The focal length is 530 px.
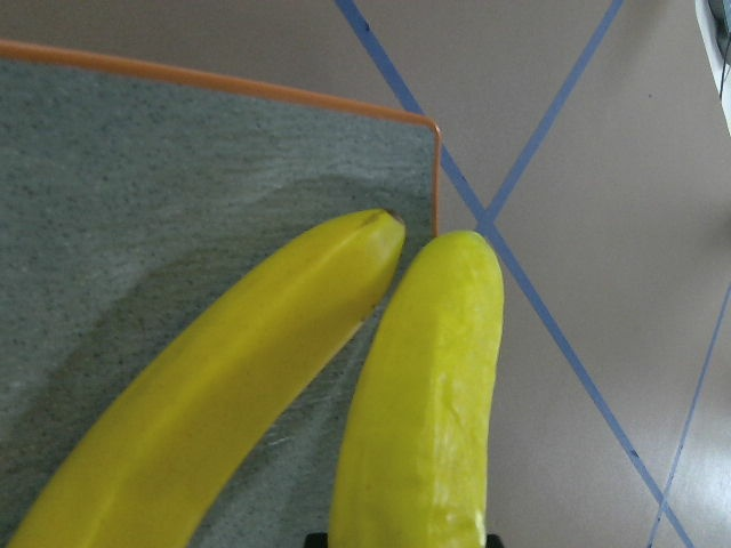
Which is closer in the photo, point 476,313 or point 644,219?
point 476,313

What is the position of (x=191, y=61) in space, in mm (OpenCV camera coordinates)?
(-69, -86, 211)

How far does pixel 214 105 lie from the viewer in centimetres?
15.8

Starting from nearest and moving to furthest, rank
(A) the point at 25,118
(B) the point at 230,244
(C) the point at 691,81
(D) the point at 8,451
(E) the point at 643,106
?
(A) the point at 25,118, (D) the point at 8,451, (B) the point at 230,244, (E) the point at 643,106, (C) the point at 691,81

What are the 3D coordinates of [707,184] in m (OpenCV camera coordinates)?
(0.376, -0.101, 0.581)

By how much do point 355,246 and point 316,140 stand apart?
0.04m

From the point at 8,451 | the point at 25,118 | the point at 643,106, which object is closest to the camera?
the point at 25,118

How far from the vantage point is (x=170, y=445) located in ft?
0.49

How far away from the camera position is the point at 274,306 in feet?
0.54

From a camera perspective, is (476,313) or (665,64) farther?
(665,64)

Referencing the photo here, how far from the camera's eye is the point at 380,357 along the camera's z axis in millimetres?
164

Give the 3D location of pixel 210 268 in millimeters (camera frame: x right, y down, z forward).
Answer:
(-54, -3, 184)

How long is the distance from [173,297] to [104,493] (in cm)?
6.5

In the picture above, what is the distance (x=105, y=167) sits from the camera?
14.9 centimetres

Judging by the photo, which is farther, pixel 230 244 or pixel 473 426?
pixel 230 244

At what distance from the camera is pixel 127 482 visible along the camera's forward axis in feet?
0.47

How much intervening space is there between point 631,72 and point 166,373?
0.46m

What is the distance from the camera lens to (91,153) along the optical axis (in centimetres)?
14.5

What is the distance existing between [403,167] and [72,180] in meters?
0.11

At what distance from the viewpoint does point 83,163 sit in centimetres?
14.5

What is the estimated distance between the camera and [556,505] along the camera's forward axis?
0.41 metres

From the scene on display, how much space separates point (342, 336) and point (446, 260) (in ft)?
0.15

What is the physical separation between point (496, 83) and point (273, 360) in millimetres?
251
